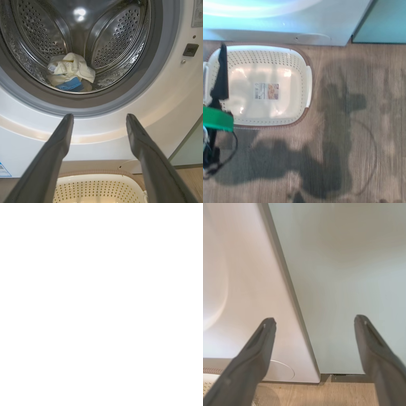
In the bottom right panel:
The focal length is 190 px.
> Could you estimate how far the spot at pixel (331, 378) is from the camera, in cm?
53.8 centimetres
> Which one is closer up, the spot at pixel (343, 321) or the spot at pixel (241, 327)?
the spot at pixel (343, 321)
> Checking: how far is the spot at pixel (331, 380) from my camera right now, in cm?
53.5 centimetres
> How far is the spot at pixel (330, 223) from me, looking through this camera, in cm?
22.6 centimetres
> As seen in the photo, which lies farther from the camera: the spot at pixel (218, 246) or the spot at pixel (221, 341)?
the spot at pixel (221, 341)
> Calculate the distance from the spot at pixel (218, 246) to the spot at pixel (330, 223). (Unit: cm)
16.8 centimetres
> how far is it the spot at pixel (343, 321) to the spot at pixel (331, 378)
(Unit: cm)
26.8 centimetres
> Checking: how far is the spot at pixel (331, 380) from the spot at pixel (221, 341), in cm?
30.2 centimetres
